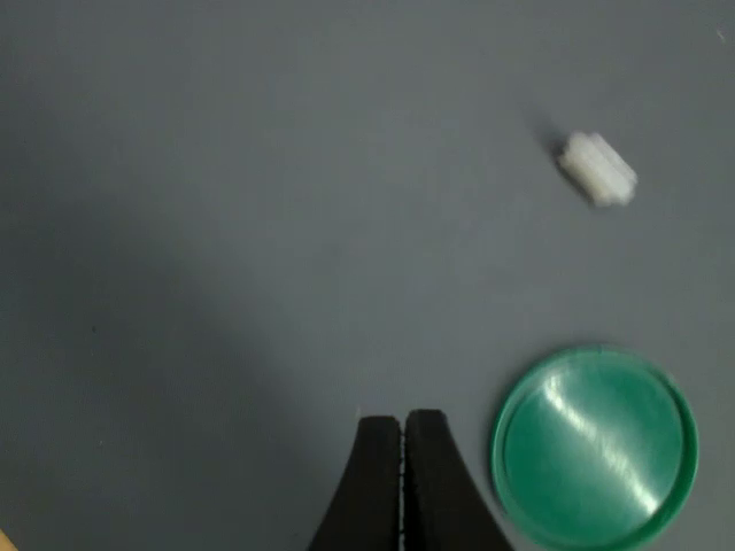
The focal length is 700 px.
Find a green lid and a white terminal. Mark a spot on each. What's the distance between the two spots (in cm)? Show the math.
Green lid: pixel (594, 444), depth ~ 29.6 cm
White terminal: pixel (598, 170), depth ~ 27.3 cm
Gap across the image ~ 11.2 cm
Depth gap = 29.6 - 27.3 = 2.3 cm
Distance = sqrt(gap across the image**2 + depth gap**2) = sqrt(11.2**2 + 2.3**2) = 11.4 cm
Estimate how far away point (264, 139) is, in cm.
28.9
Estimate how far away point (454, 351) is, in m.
0.29
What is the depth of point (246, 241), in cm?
29.0
